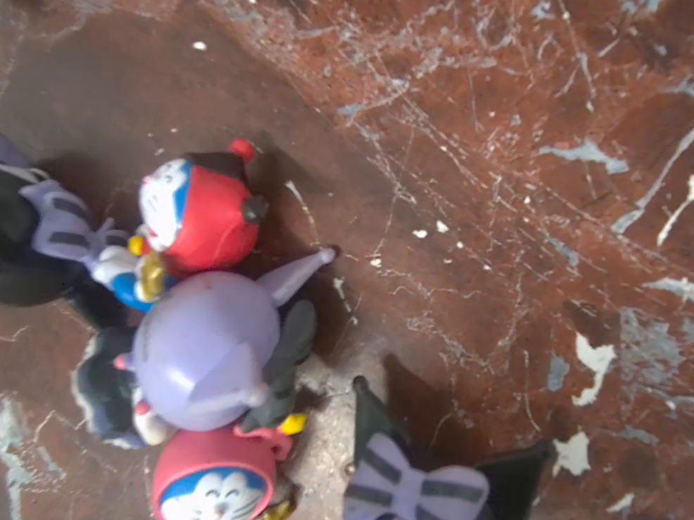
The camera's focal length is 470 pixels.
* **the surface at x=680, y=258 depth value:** 10.7 centimetres
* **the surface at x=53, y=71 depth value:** 17.0 centimetres
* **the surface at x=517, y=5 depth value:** 12.1 centimetres
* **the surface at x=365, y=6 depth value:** 13.5 centimetres
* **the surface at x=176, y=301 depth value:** 11.6 centimetres
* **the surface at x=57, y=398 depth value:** 16.8 centimetres
